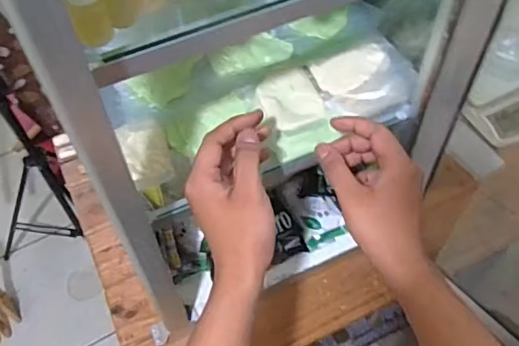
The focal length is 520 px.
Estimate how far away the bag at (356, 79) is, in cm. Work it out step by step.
Edges: (311, 76), (417, 76)
Actual size ≈ 11.7 cm
Apparent size = 417 - 311 = 106 px
Distance from the camera = focal length * actual size / apparent size = 520 * 11.7 / 106 = 57.4 cm
